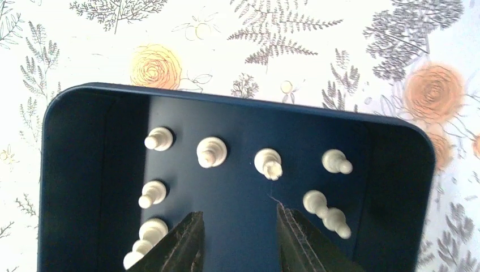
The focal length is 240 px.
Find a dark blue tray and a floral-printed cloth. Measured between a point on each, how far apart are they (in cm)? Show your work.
Dark blue tray: pixel (99, 164), depth ≈ 16.2 cm
Floral-printed cloth: pixel (375, 56), depth ≈ 16.6 cm
Offset across the image ≈ 20.1 cm
Depth offset = 16.6 − 16.2 = 0.4 cm
Straight-line distance = √(offset across the image² + depth offset²) = √(20.1² + 0.4²) = 20.1 cm
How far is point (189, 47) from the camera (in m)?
0.162
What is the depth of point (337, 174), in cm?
17.1
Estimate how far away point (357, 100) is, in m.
0.168
